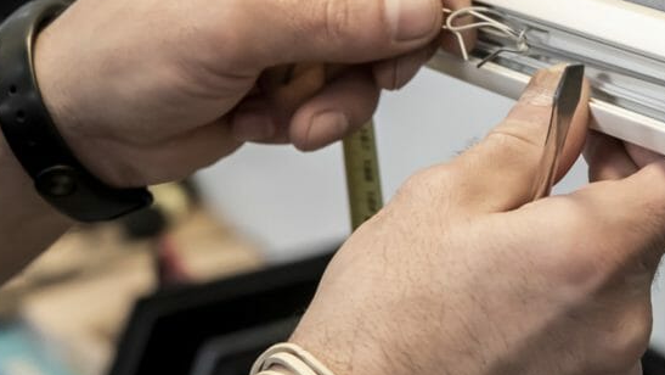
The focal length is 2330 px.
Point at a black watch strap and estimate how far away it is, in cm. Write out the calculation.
Position in the image: (40, 129)
Endpoints: (0, 27), (90, 218)
Apparent size = √((90 − 0)² + (218 − 27)²) = 211 px
True size ≈ 6.6 cm
Distance = focal length × true size / apparent size = 2330 × 6.6 / 211 = 72.9 cm
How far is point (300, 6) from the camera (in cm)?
66.0
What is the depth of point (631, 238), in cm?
60.1
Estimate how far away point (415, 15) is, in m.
0.66
